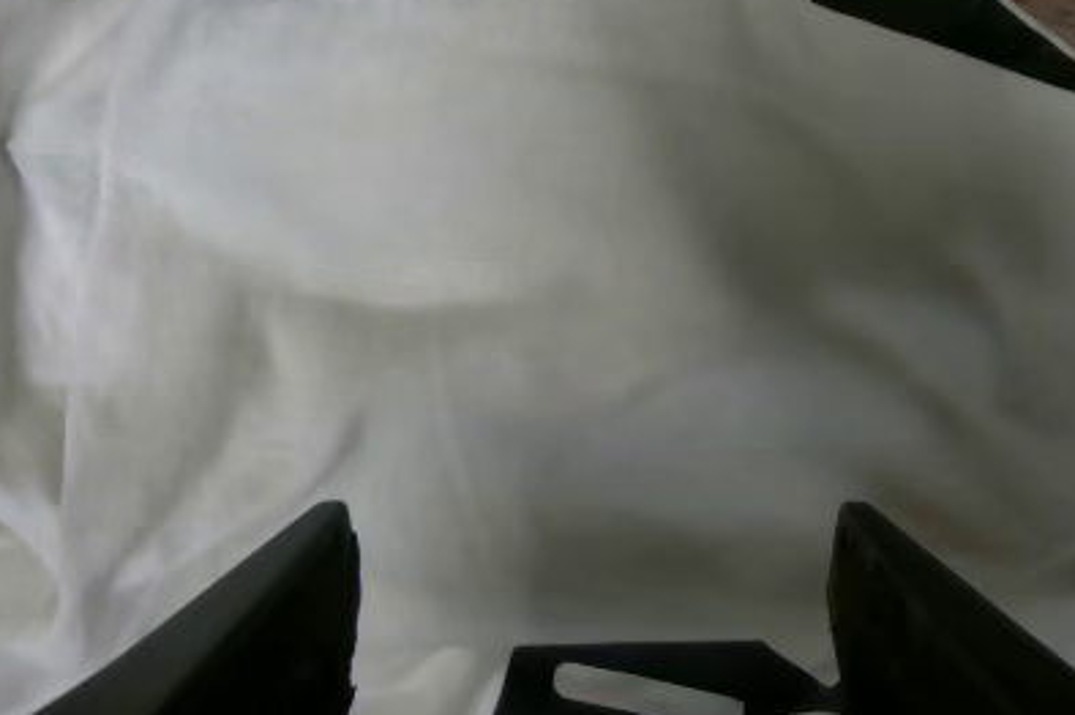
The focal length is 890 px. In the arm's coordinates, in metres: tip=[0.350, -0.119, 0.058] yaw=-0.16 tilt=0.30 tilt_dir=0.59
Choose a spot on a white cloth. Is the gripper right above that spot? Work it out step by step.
White cloth: at (391, 192)
Where the gripper would land: (519, 342)
Offset right in the picture ≈ -0.020 m
Offset up in the picture ≈ 0.027 m
Picture right, in the arm's axes = (cos(yaw), sin(yaw)) = (cos(-0.16), sin(-0.16)) = (0.987, -0.159)
Picture up, in the arm's axes = (-sin(yaw), cos(yaw)) = (0.159, 0.987)
Move = offset right × picture right + offset up × picture up = -0.020 × (0.987, -0.159) + 0.027 × (0.159, 0.987) = (-0.015, 0.030) m
Goal = tip + move = (0.350, -0.119) + (-0.015, 0.030) = (0.335, -0.089) m
Length of the move = √((-0.015)² + 0.030²) = 0.034 m
Lined up (within 0.02 m)? 0.034 ≥ 0.02, so no
